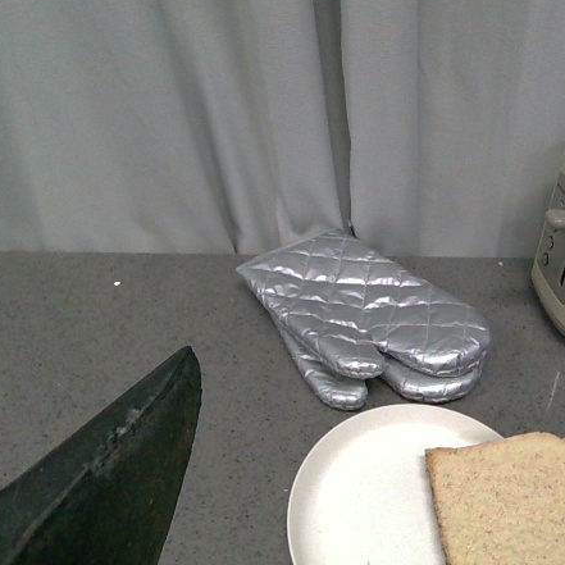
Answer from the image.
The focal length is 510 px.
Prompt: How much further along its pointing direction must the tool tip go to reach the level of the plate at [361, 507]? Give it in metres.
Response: Something like 0.157m.

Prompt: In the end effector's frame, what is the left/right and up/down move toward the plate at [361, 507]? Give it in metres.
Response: Go 0.008m left and 0.276m down.

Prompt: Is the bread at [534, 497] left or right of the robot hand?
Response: Easy: right.

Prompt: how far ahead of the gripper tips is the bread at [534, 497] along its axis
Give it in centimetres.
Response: Around 15.0cm forward.

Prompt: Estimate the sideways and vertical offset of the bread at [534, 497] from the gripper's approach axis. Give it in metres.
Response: Shift 0.114m right and 0.255m down.

